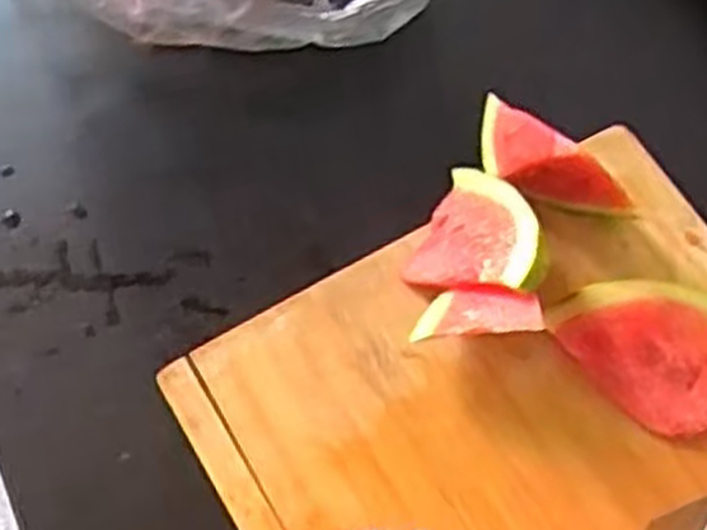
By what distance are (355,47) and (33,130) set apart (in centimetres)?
20.3

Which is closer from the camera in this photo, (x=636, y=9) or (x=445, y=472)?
(x=445, y=472)

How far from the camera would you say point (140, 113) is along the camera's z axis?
63.0 cm

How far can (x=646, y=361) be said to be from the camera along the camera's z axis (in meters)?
0.517

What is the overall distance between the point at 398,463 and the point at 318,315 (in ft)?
0.293

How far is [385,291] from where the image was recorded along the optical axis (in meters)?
0.548

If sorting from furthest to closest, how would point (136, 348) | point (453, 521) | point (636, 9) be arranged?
point (636, 9) → point (136, 348) → point (453, 521)

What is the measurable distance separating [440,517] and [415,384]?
2.74 inches

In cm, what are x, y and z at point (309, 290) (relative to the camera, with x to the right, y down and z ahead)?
(-2.4, 1.4, 54.6)

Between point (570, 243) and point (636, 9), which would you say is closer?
point (570, 243)

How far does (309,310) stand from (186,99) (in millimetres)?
176

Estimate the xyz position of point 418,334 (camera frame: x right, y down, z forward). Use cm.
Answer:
(3.3, 3.6, 52.1)

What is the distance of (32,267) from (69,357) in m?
0.063

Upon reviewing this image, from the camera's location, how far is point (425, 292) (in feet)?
1.766

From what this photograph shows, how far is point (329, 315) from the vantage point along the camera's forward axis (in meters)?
0.543

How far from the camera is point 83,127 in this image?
627 mm

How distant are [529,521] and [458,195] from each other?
17.7 centimetres

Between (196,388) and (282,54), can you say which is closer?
(196,388)

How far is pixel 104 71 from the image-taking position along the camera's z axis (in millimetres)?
651

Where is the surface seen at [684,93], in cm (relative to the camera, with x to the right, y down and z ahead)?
(26.9, -13.9, 83.6)

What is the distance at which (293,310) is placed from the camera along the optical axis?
0.543 m

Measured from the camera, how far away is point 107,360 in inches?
21.77

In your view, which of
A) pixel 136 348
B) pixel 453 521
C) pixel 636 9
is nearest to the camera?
pixel 453 521
